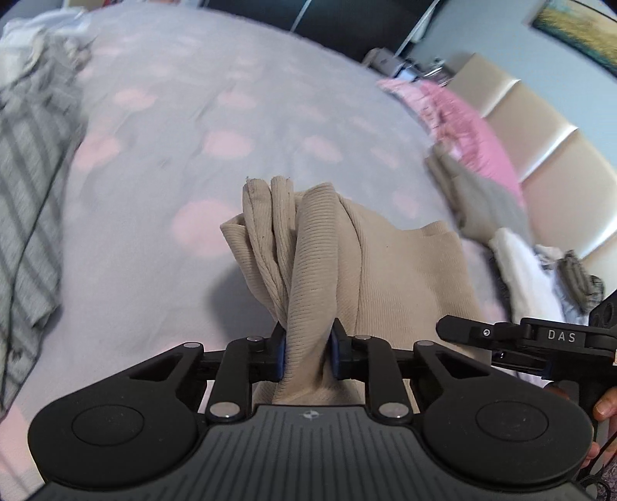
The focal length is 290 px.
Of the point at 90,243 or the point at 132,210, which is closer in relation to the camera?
the point at 90,243

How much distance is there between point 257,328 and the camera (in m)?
0.24

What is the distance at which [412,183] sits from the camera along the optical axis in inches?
23.20

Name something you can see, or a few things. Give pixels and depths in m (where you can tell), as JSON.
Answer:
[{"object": "grey striped garment", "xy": [31, 185]}, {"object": "beige ribbed garment", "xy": [389, 266]}, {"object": "pink cover", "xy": [471, 126], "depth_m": 0.881}, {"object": "padded headboard", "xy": [547, 126]}]

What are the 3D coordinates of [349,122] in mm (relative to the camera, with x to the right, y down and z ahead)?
(92, -325, 633)

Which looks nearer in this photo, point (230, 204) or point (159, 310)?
point (159, 310)

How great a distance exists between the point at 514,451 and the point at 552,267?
88.6cm

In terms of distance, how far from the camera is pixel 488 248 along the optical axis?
0.59 meters

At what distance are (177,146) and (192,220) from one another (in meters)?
0.12

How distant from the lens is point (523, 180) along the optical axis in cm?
102.5

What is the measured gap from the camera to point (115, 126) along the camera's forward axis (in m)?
0.28

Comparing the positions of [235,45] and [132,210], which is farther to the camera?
[235,45]

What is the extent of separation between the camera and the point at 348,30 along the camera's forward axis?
1.66m

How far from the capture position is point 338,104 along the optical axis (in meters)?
0.68

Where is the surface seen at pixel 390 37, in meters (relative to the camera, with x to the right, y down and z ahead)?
(0.629, -1.737, 1.721)

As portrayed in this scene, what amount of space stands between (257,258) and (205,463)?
104mm

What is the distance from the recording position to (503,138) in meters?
1.11

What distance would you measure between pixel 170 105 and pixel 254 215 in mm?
344
